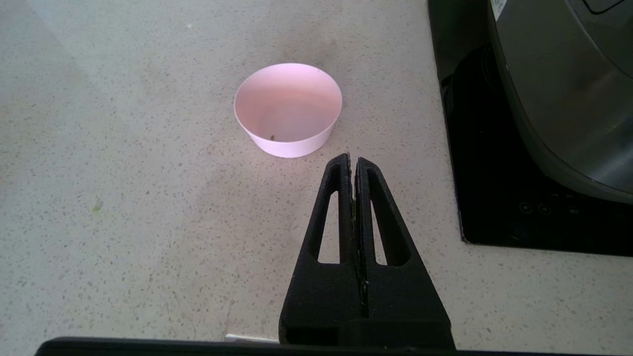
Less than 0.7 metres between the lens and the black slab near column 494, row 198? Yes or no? Yes
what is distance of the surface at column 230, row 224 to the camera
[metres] 0.308 metres
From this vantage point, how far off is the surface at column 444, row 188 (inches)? 13.1 inches
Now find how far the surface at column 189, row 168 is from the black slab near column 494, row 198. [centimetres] 31.7 centimetres
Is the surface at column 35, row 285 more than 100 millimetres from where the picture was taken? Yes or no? Yes
